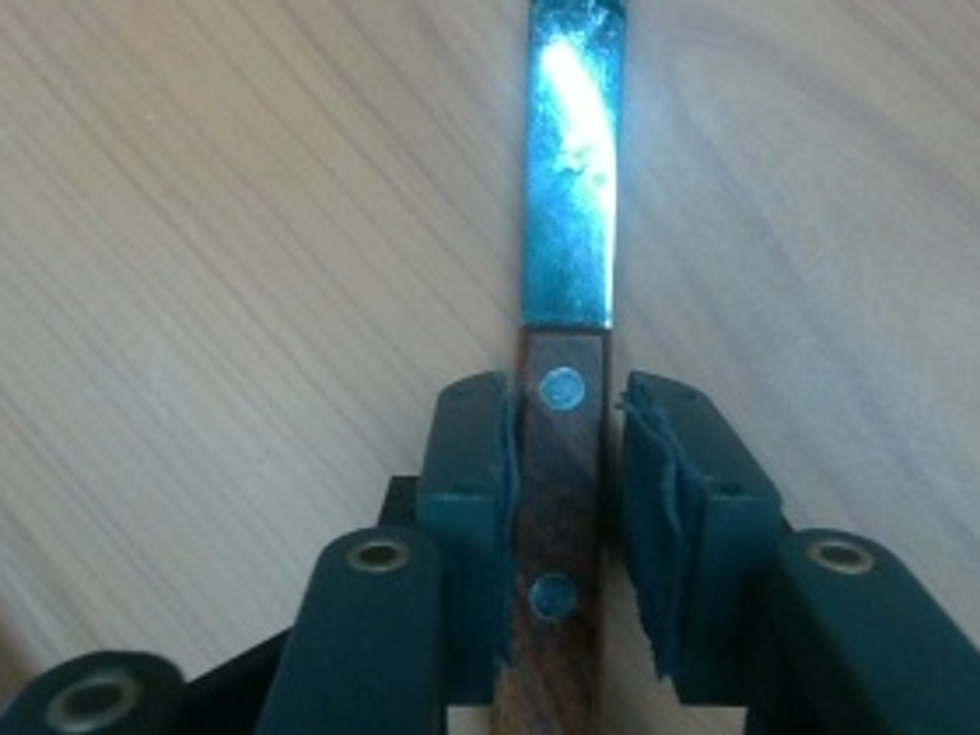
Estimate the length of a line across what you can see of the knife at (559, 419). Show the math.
Physical span ≈ 1.0 cm
Edges: (520, 418), (604, 421)
Span in pixels = sqrt((604 - 520)^2 + (421 - 418)^2) = 84 px
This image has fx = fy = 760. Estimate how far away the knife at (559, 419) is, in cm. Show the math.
Distance from the camera = focal length * physical span / span in pixels = 760 * 1.0 / 84 = 9.0 cm
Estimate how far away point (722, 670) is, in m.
0.080
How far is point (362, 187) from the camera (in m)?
0.118
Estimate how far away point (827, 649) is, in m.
0.061
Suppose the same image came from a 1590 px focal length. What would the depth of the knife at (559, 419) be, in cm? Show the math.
Distance from the camera = focal length * physical span / span in pixels = 1590 * 1.0 / 84 = 18.9 cm
